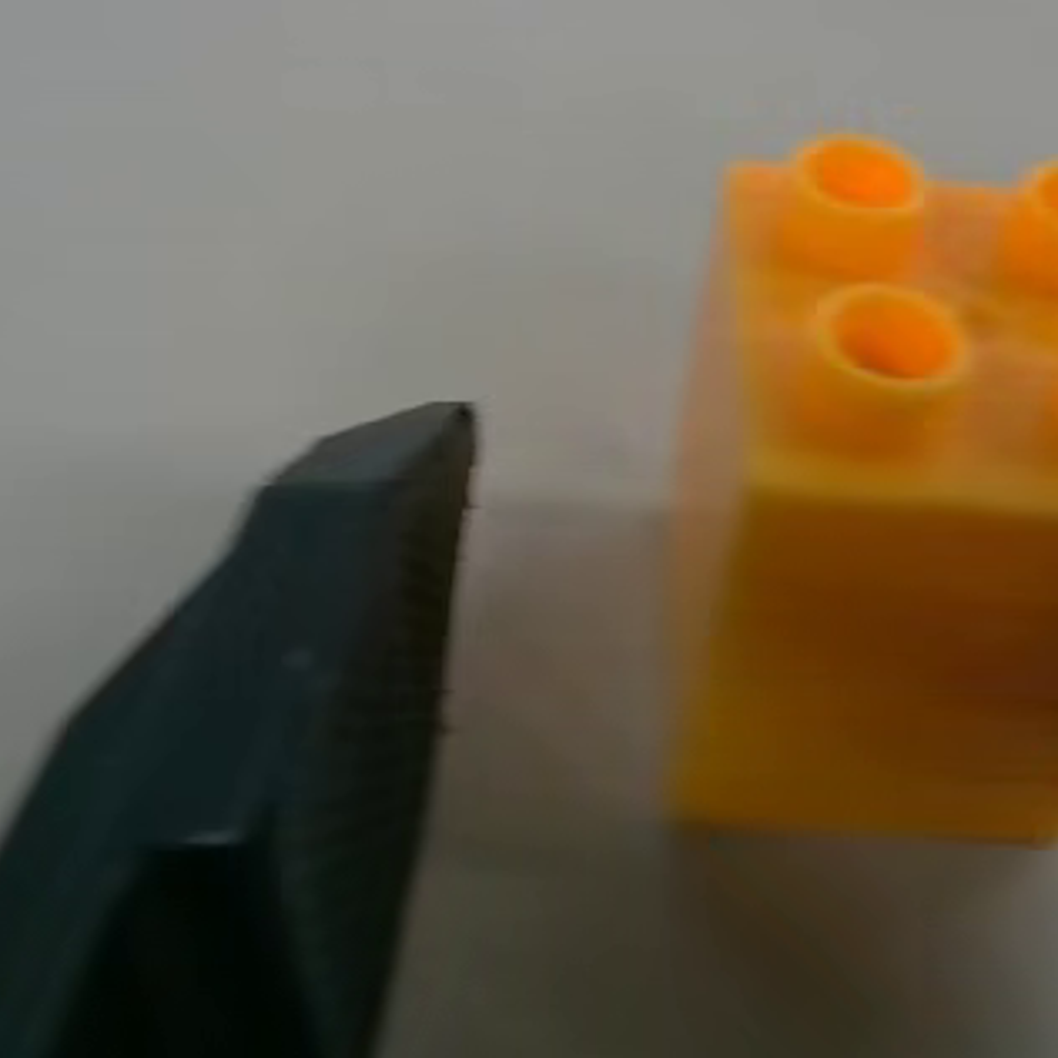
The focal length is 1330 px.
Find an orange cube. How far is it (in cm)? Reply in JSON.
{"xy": [965, 503], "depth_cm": 7.5}
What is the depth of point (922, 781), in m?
0.094
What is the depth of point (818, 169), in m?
0.091
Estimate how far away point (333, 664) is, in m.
0.065
